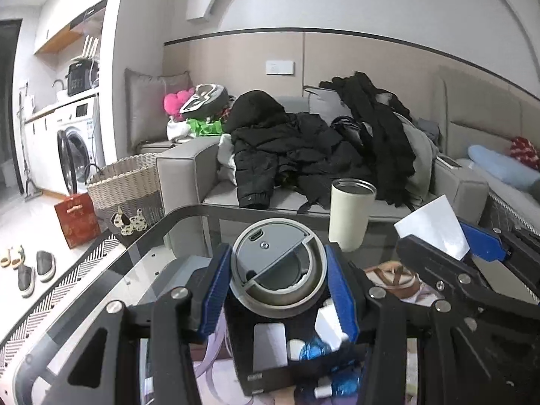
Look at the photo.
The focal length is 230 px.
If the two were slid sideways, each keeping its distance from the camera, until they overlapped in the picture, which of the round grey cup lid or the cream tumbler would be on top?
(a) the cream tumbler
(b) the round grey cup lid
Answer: (b)
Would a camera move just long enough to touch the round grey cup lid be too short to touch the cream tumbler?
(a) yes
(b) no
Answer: (a)
